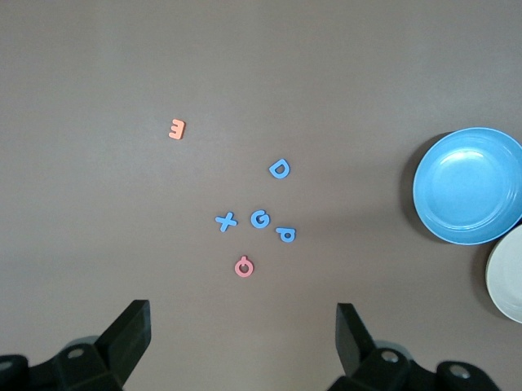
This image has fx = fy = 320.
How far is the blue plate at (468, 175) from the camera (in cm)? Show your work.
Actual size ~ 19.7 cm
Edges: (467, 129), (467, 244)
Size in pixels = 244 - 129 = 115 px
Distance from the camera = focal length * actual size / size in pixels = 320 * 19.7 / 115 = 54.8 cm
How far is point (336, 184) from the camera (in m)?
0.55
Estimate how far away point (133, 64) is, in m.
0.52
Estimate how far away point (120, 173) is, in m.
0.54
